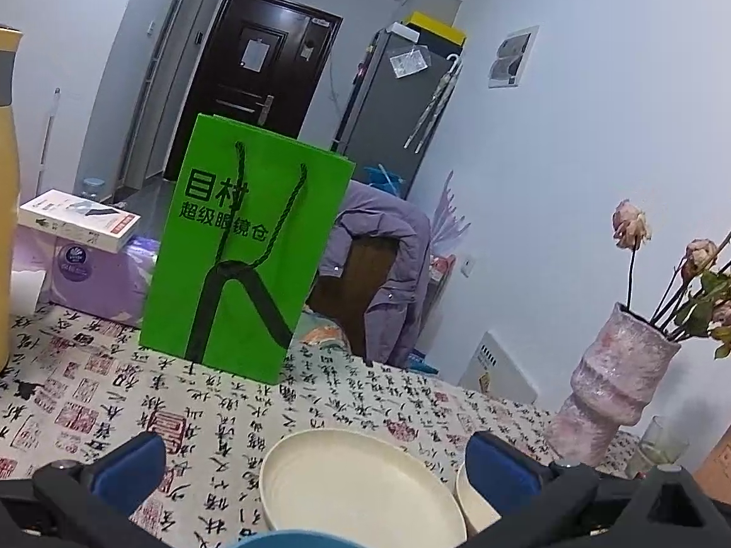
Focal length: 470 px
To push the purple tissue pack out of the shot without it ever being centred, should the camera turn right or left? Right.
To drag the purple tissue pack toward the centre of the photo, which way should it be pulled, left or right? Right.
